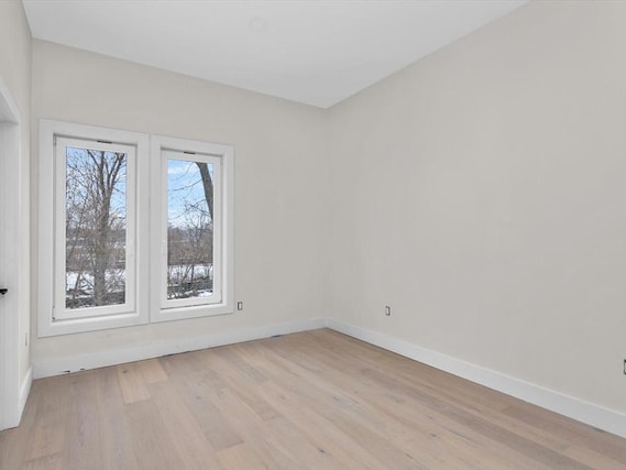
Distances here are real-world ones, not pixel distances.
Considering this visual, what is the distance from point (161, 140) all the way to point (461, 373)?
361 cm

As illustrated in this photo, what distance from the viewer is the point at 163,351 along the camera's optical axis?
3553 mm

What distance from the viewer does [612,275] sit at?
2.35 m

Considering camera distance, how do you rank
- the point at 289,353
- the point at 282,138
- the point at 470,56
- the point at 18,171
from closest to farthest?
the point at 18,171, the point at 470,56, the point at 289,353, the point at 282,138

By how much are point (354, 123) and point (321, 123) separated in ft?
1.96

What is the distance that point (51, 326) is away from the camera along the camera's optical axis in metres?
3.00

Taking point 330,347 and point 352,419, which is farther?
point 330,347

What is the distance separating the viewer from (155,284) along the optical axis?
139 inches

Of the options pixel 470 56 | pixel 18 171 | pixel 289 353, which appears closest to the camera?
pixel 18 171

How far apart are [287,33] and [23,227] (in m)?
2.61

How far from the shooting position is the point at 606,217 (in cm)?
238

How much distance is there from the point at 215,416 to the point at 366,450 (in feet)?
3.43

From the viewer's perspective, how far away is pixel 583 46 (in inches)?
97.3

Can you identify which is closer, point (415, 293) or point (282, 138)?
point (415, 293)

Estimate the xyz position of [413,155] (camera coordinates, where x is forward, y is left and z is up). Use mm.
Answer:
(3631, -1003, 798)

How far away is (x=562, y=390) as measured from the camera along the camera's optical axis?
256cm

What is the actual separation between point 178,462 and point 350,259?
296 centimetres

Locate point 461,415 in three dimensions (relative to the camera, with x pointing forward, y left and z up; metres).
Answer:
(2.51, -1.02, -1.25)

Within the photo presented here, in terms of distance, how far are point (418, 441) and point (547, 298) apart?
55.1 inches

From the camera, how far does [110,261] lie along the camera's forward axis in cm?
342

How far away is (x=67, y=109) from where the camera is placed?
3120mm

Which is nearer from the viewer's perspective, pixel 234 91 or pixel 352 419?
pixel 352 419

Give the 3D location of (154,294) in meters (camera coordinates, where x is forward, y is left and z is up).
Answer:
(3.53, 1.61, -0.60)
